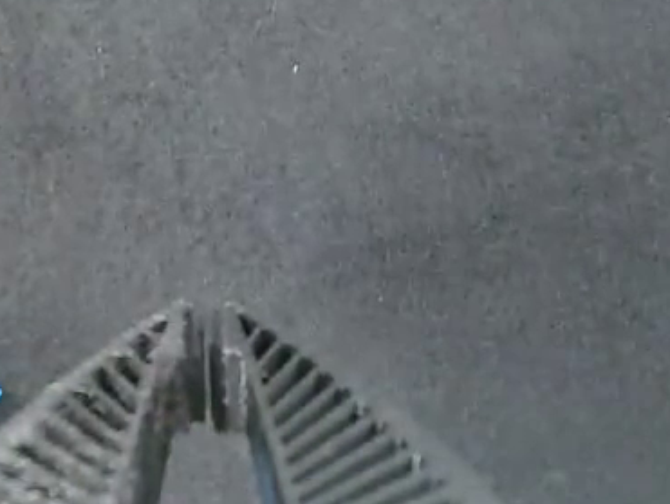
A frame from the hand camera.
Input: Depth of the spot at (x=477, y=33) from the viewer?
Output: 19.7 cm
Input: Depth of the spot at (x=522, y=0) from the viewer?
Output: 19.8 cm
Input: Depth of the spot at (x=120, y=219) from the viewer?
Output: 18.7 cm
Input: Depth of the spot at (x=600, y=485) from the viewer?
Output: 18.2 cm
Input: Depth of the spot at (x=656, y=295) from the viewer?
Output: 18.9 cm
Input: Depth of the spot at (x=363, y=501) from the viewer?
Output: 9.1 cm
